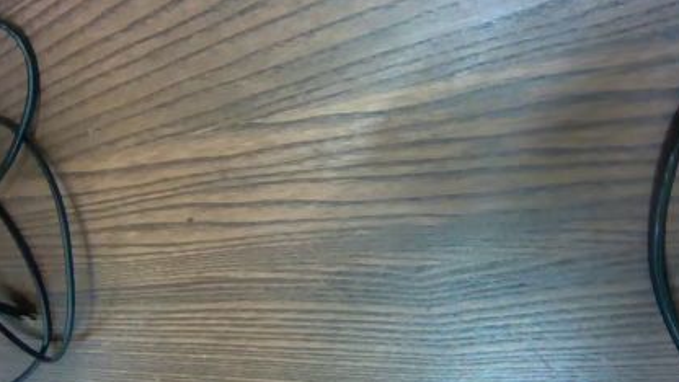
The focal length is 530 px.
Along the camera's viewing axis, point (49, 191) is 28.3 centimeters out.
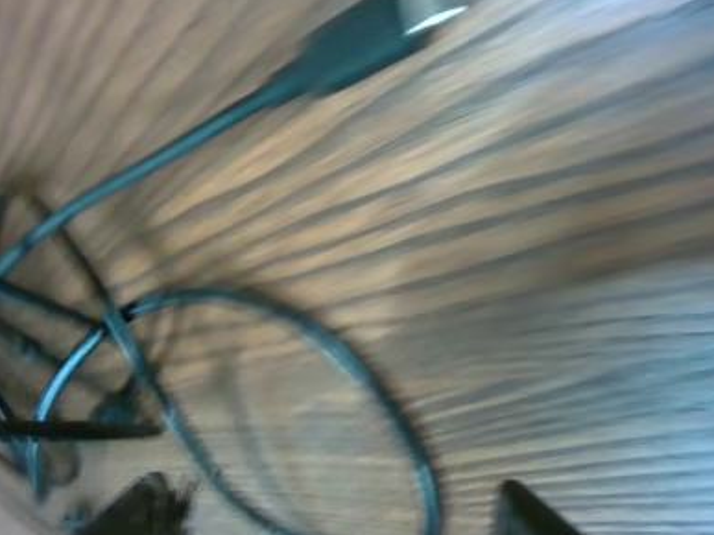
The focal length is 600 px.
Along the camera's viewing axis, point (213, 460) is 22.8 centimeters out.
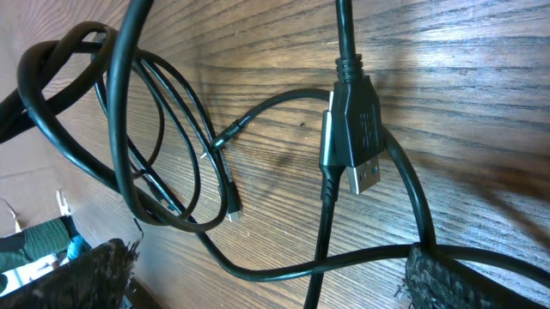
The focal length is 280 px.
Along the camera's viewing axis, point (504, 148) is 9.7 centimeters out.
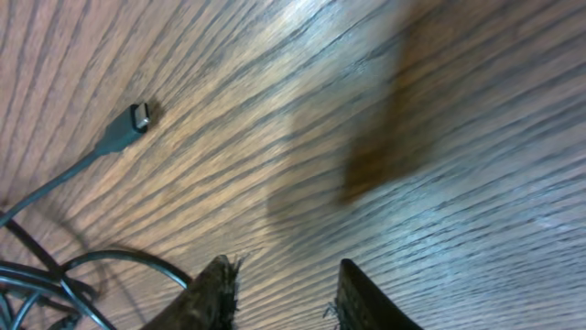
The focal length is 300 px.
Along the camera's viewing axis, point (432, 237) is 10.6 centimeters out.
